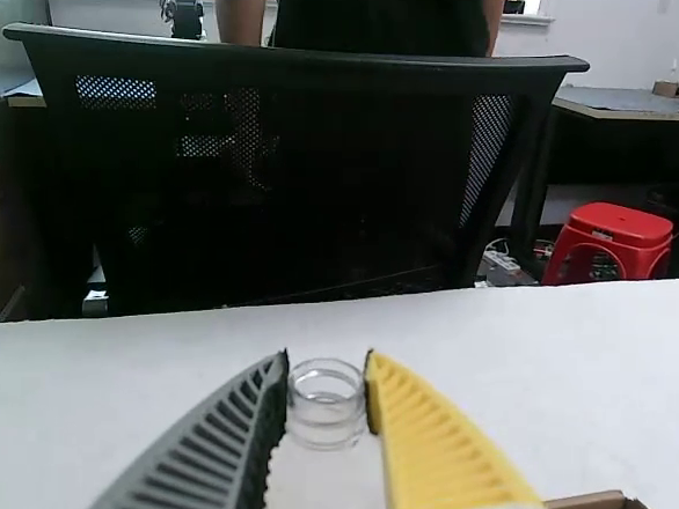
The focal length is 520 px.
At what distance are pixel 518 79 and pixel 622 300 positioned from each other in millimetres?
216

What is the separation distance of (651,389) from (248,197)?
14.62 inches

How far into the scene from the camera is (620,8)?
2.145 metres

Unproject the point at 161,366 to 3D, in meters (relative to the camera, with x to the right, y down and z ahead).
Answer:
(-0.118, 0.075, 0.349)

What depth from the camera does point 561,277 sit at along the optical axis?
1714 millimetres

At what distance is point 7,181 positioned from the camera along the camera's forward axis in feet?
4.372

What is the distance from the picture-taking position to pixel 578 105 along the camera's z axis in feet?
6.047

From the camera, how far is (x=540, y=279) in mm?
2067

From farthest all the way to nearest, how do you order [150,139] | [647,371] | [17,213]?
[17,213] → [150,139] → [647,371]

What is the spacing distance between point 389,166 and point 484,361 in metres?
0.230

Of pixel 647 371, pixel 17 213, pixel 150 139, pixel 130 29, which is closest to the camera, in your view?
pixel 647 371

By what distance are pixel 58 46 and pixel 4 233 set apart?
105.7 centimetres

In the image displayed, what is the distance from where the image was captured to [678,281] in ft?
1.625

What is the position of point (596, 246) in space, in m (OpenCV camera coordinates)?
(0.768, -0.022, 1.568)

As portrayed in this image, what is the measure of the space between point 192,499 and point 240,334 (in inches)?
12.06

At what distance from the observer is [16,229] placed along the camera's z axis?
4.434 feet

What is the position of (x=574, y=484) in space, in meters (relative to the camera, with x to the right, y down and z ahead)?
(0.124, 0.121, 0.275)

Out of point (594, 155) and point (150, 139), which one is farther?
point (594, 155)

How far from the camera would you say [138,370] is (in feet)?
1.125

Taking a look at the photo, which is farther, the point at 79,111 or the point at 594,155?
the point at 594,155

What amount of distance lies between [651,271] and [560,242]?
0.878 feet

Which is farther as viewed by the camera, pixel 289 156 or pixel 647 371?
pixel 289 156

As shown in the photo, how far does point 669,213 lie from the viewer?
7.147ft
